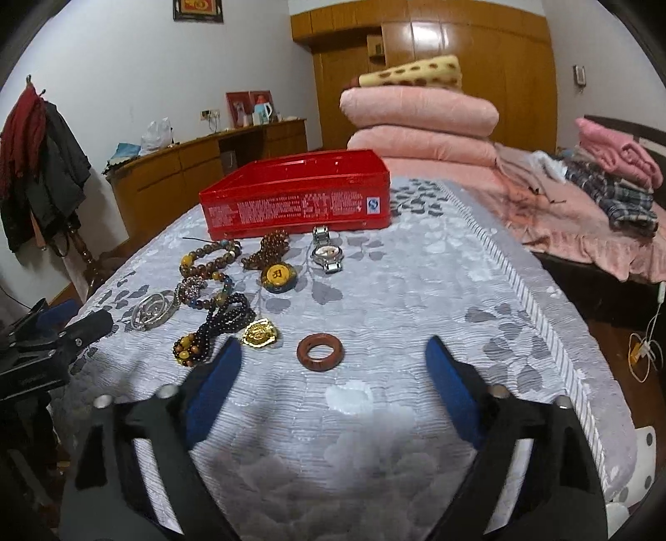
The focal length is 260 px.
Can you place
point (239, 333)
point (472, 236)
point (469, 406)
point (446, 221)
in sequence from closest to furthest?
point (469, 406), point (239, 333), point (472, 236), point (446, 221)

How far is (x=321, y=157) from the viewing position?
464 mm

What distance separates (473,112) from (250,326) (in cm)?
101.3

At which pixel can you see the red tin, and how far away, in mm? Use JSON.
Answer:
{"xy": [298, 196], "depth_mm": 286}

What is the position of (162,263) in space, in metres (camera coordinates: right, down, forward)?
(-0.232, -0.014, 0.291)

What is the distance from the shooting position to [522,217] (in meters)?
0.660

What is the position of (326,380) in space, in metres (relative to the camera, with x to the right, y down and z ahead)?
(-0.004, 0.063, 0.142)

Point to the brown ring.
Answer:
[321,352]

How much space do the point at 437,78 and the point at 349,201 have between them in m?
0.927

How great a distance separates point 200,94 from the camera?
1717mm

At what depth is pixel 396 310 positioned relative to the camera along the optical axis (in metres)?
0.188

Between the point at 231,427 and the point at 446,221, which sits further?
the point at 446,221

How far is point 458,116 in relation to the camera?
2.434 ft

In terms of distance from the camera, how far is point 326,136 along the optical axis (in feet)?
12.373

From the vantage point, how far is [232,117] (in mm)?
2170

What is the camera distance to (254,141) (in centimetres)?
213.4

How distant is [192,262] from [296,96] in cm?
372.8

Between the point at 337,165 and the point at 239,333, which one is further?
the point at 337,165

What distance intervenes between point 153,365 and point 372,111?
1.048 m
